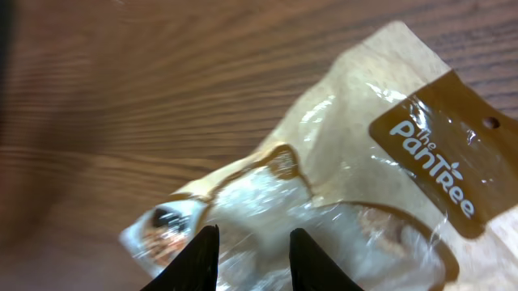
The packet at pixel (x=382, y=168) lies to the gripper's right.
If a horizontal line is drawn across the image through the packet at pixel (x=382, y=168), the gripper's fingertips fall below it.
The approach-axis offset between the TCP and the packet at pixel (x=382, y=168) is 7 centimetres.
